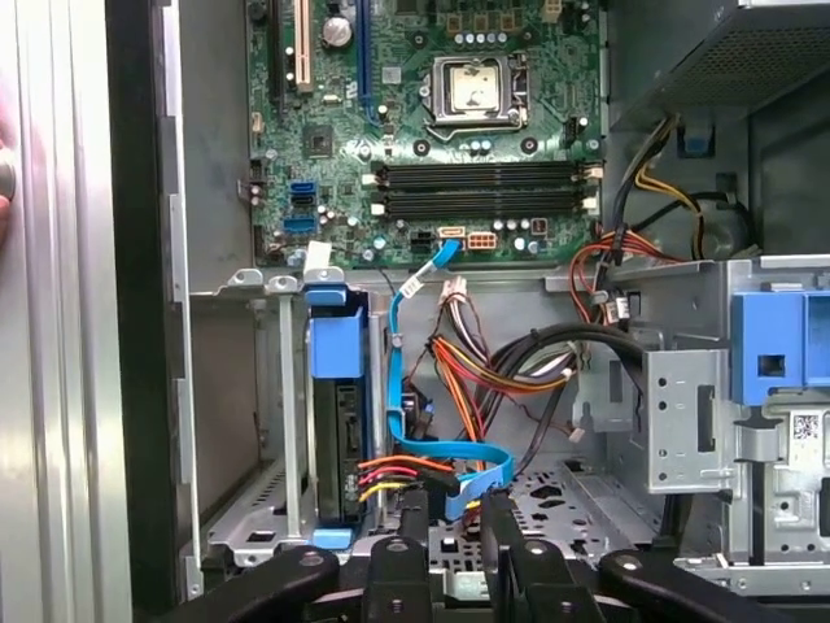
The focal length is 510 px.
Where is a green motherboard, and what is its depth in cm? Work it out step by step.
Position in the image: (416, 123)
Edges: (250, 133), (601, 133)
Size in the image = 601 - 250 = 351 px
Physical size ≈ 24.7 cm
Distance from the camera = focal length × physical size / size in the image = 510 × 24.7 / 351 = 35.9 cm
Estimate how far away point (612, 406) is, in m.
0.321
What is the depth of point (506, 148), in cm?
36.0
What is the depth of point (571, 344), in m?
0.354
